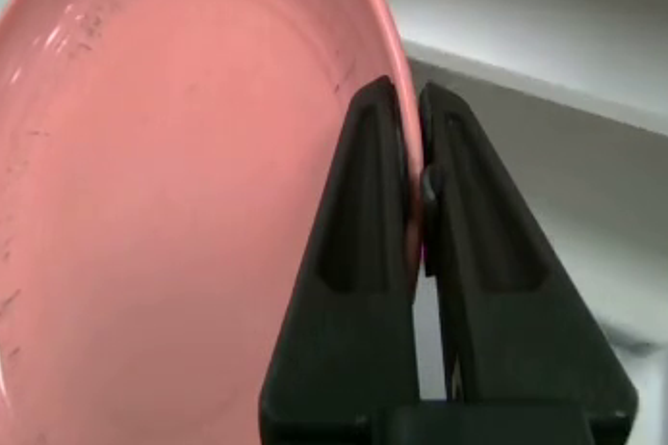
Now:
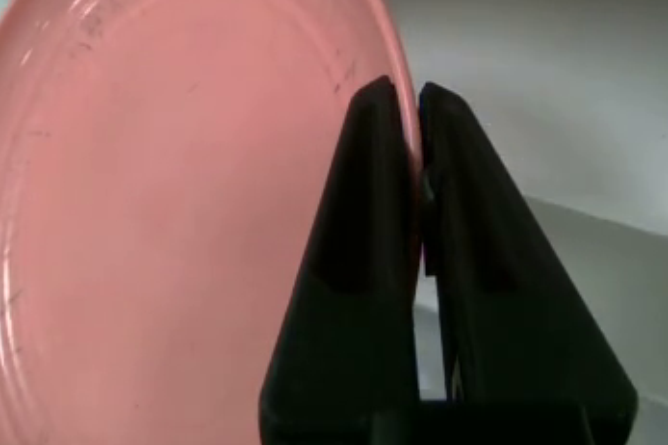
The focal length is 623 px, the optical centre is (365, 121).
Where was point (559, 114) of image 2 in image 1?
[524, 31]
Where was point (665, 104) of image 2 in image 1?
[576, 31]
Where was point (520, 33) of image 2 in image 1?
out of view
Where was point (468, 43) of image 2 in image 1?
out of view
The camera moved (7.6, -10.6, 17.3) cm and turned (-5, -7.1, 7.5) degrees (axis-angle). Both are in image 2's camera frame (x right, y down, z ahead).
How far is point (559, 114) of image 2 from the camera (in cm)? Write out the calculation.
In image 1: (524, 31)
Lens distortion: small
Corrected for the turn = (524, 31) rotated by (5, 7.1, -7.5) degrees = (595, -57)
Parallax in y = -57 - 114 = -171 px
Pixels from centre = -57 - 121 = -178 px
Depth = (focal length × move down - pixels from centre × move ahead) / parallax = (623 × (-10.6) - (-178) × 17.3) / (-171) = (-6603.8 - (-3079.4)) / (-171) = -3524.4 / (-171) = 20.6 cm
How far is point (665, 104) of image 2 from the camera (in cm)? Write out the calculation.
In image 1: (576, 31)
Lens distortion: small
Corrected for the turn = (576, 31) rotated by (5, 7.1, -7.5) degrees = (653, -66)
Parallax in y = -66 - 104 = -170 px
Pixels from centre = -66 - 121 = -187 px
Depth = (focal length × move down - pixels from centre × move ahead) / parallax = (623 × (-10.6) - (-187) × 17.3) / (-170) = (-6603.8 - (-3235.1)) / (-170) = -3368.7 / (-170) = 19.8 cm
